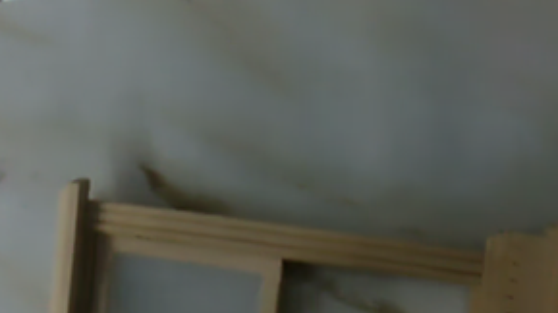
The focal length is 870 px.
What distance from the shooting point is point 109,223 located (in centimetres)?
26.7

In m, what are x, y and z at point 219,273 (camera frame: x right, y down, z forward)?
(-0.019, 0.036, 0.275)

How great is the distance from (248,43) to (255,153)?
0.035 m

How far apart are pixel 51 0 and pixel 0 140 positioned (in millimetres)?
50

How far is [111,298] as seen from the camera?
0.281 meters

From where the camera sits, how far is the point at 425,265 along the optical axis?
257 mm

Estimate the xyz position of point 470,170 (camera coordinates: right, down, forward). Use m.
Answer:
(0.056, 0.004, 0.265)

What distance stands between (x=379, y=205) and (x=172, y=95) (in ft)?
0.239

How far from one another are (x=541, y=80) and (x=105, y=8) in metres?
0.135

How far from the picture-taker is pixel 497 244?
24.9cm

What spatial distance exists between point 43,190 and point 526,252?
0.150 metres

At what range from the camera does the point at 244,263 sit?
0.880 ft

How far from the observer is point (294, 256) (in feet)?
0.859

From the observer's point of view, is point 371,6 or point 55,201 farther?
point 55,201

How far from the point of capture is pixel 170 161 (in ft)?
0.914

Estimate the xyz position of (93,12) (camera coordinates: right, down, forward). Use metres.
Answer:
(-0.060, -0.047, 0.279)

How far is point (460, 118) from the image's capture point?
10.41 inches

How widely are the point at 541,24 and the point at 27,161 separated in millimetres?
166

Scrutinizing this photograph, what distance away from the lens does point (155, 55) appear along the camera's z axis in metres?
0.277
